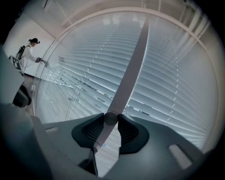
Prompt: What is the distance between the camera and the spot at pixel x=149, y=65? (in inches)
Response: 6.2 inches, roughly.

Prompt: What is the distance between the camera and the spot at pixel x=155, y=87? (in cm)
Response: Somewhere near 14.4 centimetres.

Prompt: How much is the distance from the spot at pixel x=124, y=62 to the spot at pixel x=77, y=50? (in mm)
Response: Looks like 332 millimetres.

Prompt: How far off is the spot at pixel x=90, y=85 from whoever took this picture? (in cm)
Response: The camera is 19.9 centimetres from the spot at pixel x=90, y=85.

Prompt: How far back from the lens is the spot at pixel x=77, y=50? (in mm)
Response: It's about 273 millimetres away.

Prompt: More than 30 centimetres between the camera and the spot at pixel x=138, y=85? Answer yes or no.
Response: No

